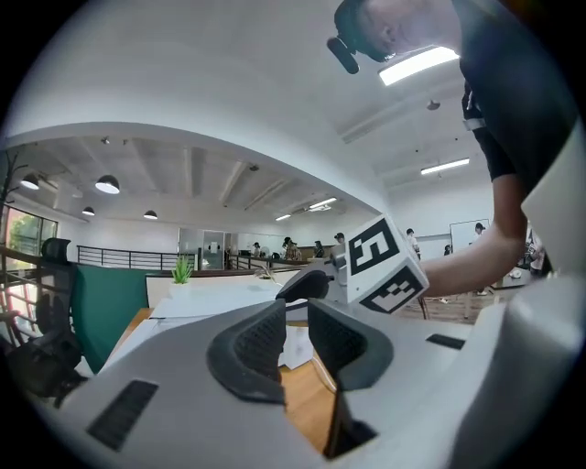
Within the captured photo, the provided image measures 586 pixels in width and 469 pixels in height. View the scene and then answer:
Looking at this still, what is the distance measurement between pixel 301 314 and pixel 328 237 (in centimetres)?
523.9

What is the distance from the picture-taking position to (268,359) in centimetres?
7.6

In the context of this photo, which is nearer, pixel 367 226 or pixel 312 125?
pixel 367 226

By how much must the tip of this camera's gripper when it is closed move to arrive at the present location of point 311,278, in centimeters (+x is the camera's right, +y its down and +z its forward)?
(1.9, 1.6, 9.6)

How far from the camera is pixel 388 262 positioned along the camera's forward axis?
0.10 m

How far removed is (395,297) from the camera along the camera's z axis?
0.10m

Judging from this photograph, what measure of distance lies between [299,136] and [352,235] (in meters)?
2.03

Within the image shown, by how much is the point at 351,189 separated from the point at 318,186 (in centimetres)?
75.6

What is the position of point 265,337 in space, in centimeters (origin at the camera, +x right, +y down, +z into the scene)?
(-1.9, 6.9, 7.7)

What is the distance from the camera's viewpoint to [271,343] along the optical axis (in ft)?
0.27

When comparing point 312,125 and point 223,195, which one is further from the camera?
point 223,195

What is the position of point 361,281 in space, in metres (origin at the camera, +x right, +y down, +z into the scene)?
(0.058, 0.042, 0.109)

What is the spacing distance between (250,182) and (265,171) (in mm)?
705

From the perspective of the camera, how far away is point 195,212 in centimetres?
441.1

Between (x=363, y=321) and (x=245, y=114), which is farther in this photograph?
(x=245, y=114)

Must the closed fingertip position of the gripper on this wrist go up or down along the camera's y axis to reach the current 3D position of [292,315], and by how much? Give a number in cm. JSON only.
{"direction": "down", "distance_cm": 5.4}

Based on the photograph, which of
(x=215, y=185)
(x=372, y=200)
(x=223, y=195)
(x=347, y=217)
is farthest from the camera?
(x=347, y=217)

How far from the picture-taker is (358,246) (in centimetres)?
13.9

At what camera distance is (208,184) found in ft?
12.27

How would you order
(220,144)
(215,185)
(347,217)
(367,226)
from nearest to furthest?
(367,226)
(220,144)
(215,185)
(347,217)

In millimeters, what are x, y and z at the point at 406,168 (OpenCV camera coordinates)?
(3164, -1848, 3055)

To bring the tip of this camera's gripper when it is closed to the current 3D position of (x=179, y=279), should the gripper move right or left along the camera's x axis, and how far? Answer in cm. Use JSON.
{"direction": "left", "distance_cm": 33.2}

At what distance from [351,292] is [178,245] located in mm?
5917

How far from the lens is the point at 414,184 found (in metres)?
3.44

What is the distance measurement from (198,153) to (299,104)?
2.41m

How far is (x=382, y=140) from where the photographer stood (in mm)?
2390

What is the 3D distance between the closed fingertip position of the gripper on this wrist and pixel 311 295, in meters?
0.12
